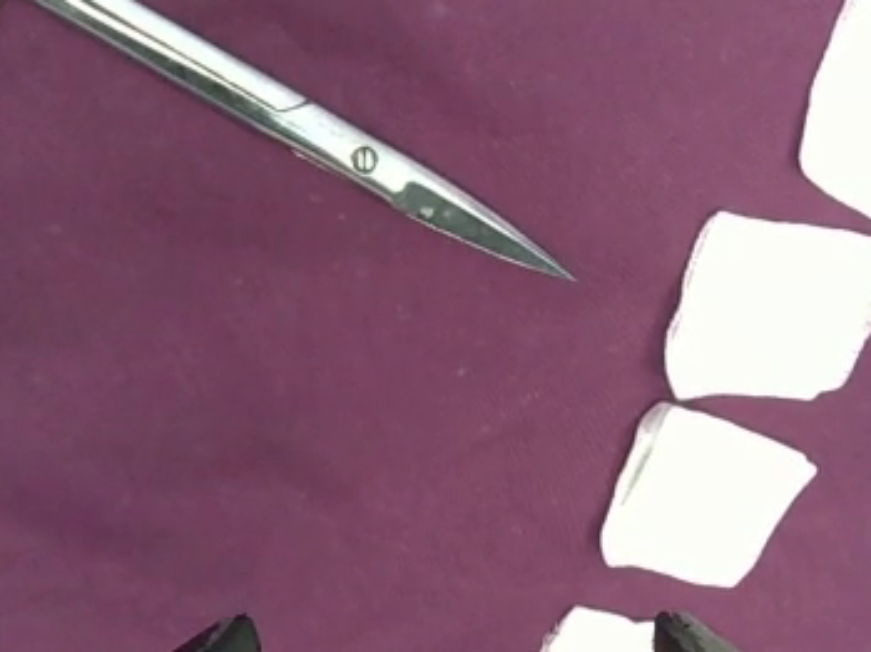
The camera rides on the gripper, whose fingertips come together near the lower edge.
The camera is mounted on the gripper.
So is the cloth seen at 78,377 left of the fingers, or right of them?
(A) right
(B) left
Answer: (B) left
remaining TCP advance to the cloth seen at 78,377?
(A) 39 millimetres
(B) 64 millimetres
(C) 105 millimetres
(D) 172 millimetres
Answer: (B) 64 millimetres
